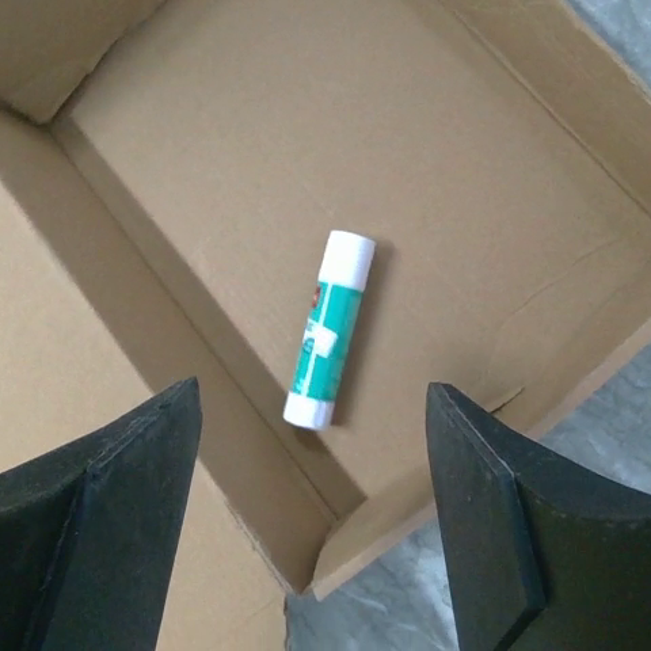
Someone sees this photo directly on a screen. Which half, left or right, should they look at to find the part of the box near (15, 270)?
Left.

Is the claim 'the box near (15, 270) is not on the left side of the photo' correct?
No.

